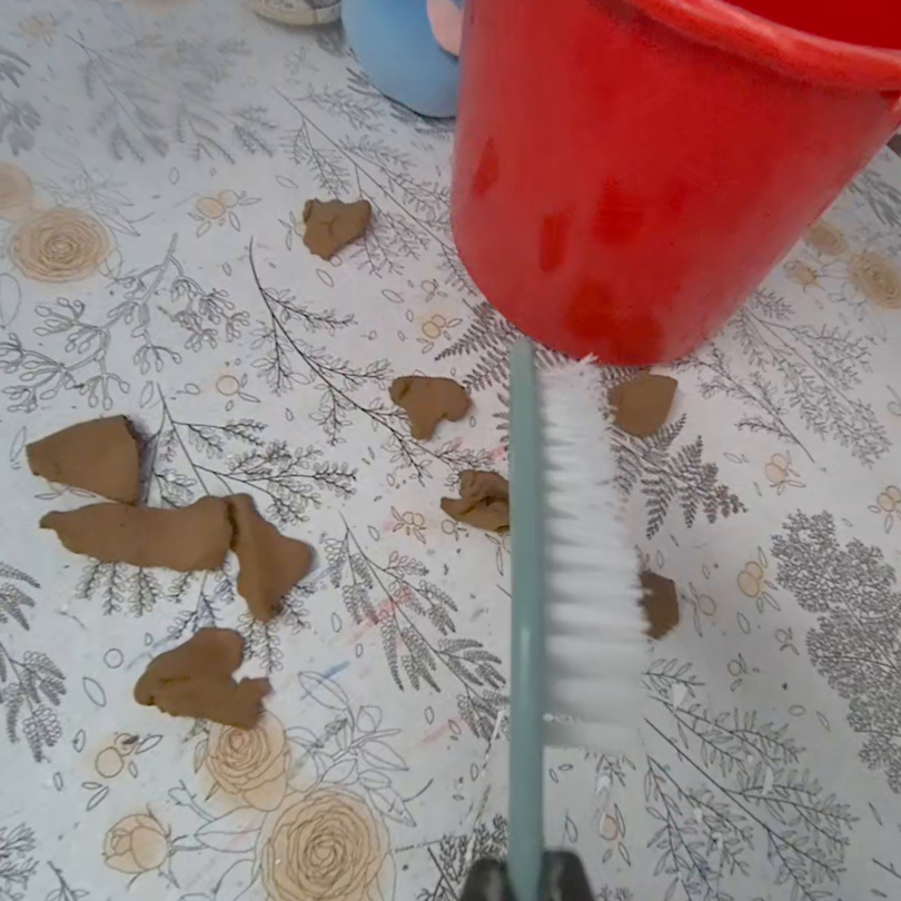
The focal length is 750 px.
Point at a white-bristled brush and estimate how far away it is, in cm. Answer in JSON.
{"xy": [586, 554], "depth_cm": 11.8}
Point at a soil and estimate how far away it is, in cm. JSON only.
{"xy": [141, 532], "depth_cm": 27.5}
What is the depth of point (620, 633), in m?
0.111
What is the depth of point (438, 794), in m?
0.266
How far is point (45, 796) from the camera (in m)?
0.237
